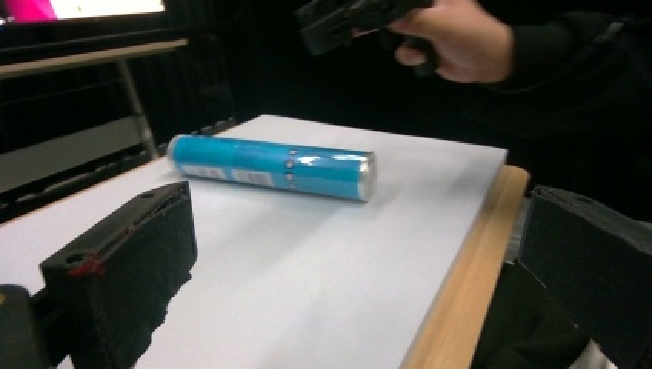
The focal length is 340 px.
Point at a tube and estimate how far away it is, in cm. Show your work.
Location: (269, 165)
Opposite edges: (269, 187), (273, 144)
Span in pixels = sqrt((273 - 269)^2 + (187 - 144)^2) = 43 px
True span: about 5.7 cm
Distance = focal length * true span / span in pixels = 340 * 5.7 / 43 = 45.1 cm
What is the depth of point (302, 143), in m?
0.598
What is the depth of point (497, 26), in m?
0.305
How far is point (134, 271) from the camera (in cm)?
6.8
